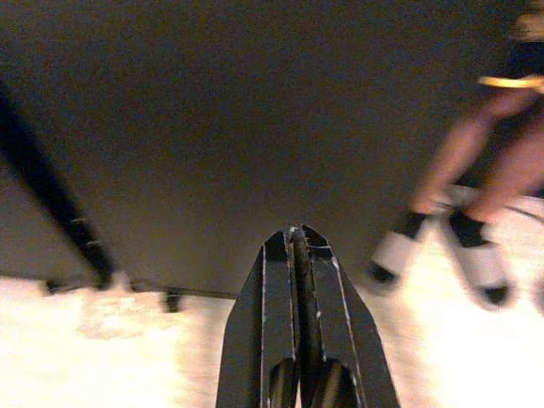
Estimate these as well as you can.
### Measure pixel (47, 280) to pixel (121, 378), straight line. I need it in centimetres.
Approximately 27.1 cm.

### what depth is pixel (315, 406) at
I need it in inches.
About 2.9 in from the camera.

